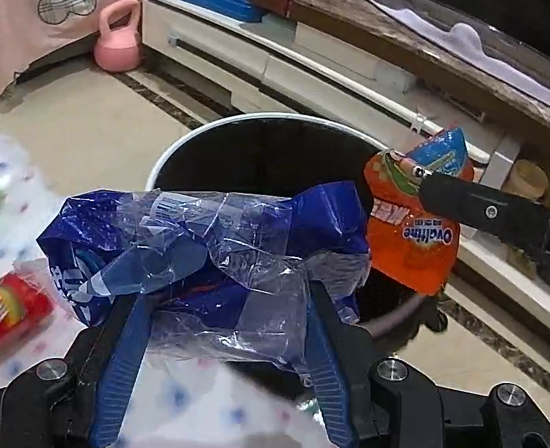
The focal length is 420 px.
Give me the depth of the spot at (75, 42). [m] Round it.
Around 1.28 m
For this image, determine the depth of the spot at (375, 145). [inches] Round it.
Around 13 in
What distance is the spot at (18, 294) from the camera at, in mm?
Around 193 mm
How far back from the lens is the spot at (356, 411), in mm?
Around 74 mm
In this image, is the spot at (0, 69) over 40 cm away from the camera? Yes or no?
Yes
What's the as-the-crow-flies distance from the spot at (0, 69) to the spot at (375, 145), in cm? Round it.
Around 127 cm
